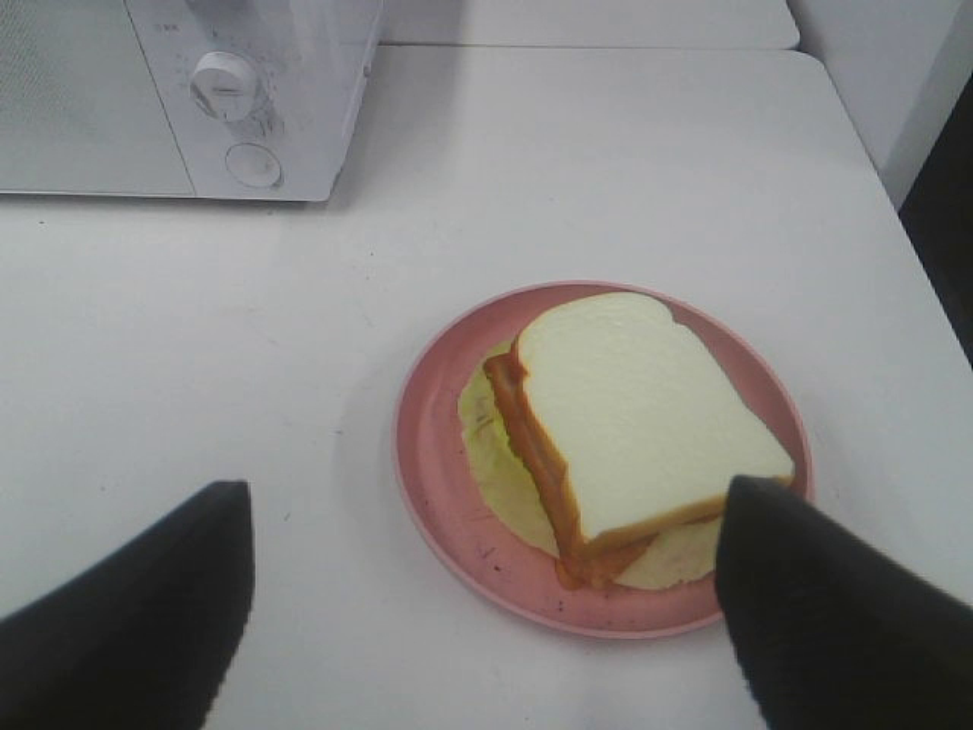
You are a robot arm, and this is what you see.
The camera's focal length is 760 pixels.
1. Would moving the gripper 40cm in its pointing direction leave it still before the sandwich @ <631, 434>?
No.
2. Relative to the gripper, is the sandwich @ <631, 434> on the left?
No.
